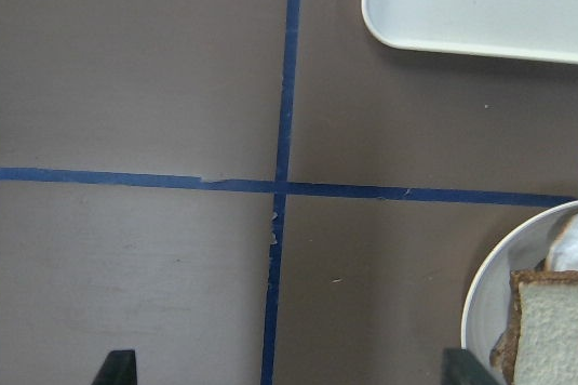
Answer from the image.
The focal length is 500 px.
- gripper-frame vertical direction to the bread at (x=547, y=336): down
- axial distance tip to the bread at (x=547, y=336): 0.219 meters
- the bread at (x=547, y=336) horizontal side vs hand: right
